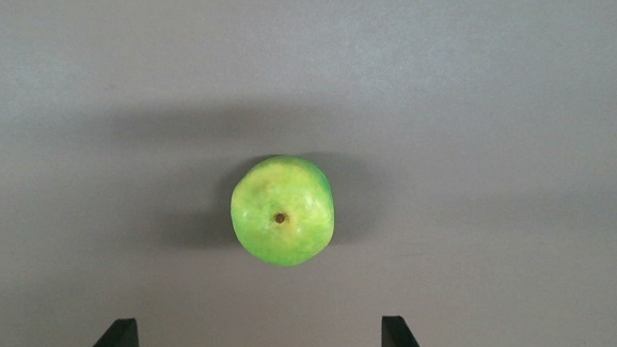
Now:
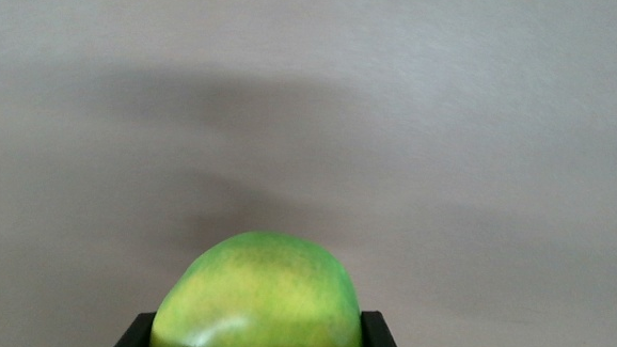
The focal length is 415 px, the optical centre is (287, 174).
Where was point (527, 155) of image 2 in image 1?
[374, 118]
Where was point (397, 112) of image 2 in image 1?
[263, 102]
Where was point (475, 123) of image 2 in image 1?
[326, 100]
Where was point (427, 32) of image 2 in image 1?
[272, 35]
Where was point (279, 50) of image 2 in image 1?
[159, 69]
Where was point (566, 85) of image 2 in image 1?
[389, 57]
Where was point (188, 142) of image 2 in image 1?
[102, 156]
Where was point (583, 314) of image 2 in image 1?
[451, 240]
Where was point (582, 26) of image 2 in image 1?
[389, 9]
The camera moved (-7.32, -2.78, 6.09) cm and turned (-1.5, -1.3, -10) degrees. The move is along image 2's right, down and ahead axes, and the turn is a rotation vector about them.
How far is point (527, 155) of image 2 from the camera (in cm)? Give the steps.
In image 1: (374, 118)
Lens distortion: small
Without the rotation = (374, 118) rotated by (1.5, 1.3, 10) degrees = (394, 124)
Disparity in x = 394 - 527 = -133 px
Pixels from centre = 394 - 287 = 107 px
Depth = (focal length × move right - pixels from centre × move ahead) / disparity = (415 × (-7.32) - 107 × 6.09) / (-133) = (-3037.8 - 651.63) / (-133) = -3689.43 / (-133) = 27.7 cm
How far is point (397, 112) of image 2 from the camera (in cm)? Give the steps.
In image 1: (263, 102)
Lens distortion: small
Without the rotation = (263, 102) rotated by (1.5, 1.3, 10) degrees = (286, 89)
Disparity in x = 286 - 397 = -111 px
Pixels from centre = 286 - 287 = -1 px
Depth = (focal length × move right - pixels from centre × move ahead) / disparity = (415 × (-7.32) - (-1) × 6.09) / (-111) = (-3037.8 - (-6.09)) / (-111) = -3031.71 / (-111) = 27.3 cm
